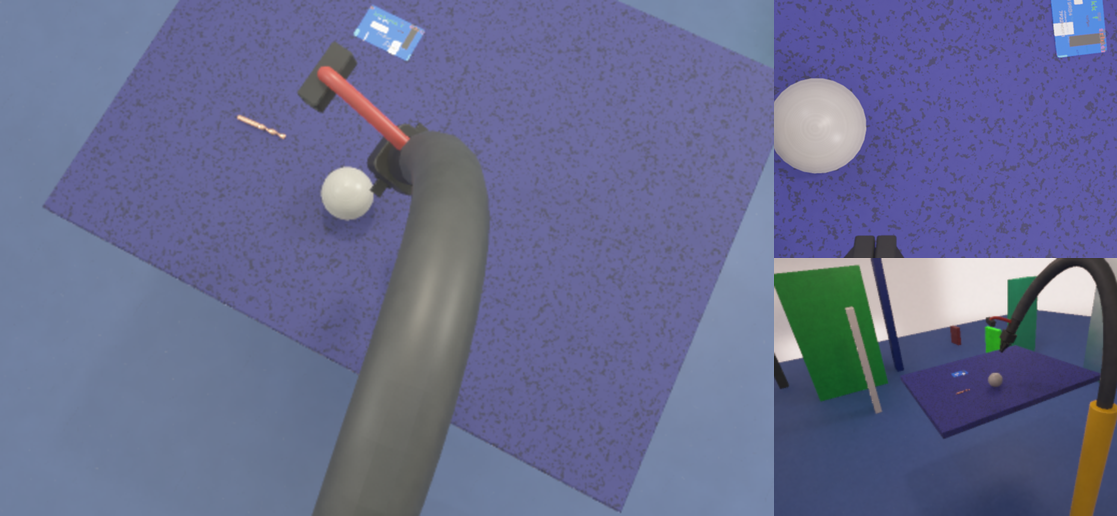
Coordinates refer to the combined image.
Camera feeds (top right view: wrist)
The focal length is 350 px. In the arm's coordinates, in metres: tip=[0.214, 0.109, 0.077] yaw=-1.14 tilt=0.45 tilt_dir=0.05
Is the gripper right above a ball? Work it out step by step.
Ball: at (817, 125)
Where the gripper would land: (857, 175)
Error right in the picture ~ -0.028 m
Error up in the picture ~ 0.045 m
Picture right, in the arm's axes = (cos(yaw), sin(yaw)) = (cos(-1.14), sin(-1.14)) = (0.418, -0.909)
Picture up, in the arm's axes = (-sin(yaw), cos(yaw)) = (0.909, 0.418)
Move = error right * picture right + error up * picture up = -0.028 * (0.418, -0.909) + 0.045 * (0.909, 0.418) = (0.029, 0.044) m
New position = tip + move = (0.214, 0.109) + (0.029, 0.044) = (0.243, 0.153) m
Length of the move = sqrt(0.029**2 + 0.044**2) = 0.053 m
Lined up (within 0.02 m)? 0.053 >= 0.02, so no
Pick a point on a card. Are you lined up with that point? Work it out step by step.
Card: at (1078, 27)
Where the gripper would land: (857, 175)
Error right in the picture ~ 0.205 m
Error up in the picture ~ 0.132 m
Picture right, in the arm's axes = (cos(yaw), sin(yaw)) = (cos(-1.14), sin(-1.14)) = (0.418, -0.909)
Picture up, in the arm's axes = (-sin(yaw), cos(yaw)) = (0.909, 0.418)
Move = error right * picture right + error up * picture up = 0.205 * (0.418, -0.909) + 0.132 * (0.909, 0.418) = (0.206, -0.131) m
New position = tip + move = (0.214, 0.109) + (0.206, -0.131) = (0.420, -0.022) m
Length of the move = sqrt(0.206**2 + (-0.131)**2) = 0.244 m
Lined up (within 0.02 m)? 0.244 >= 0.02, so no
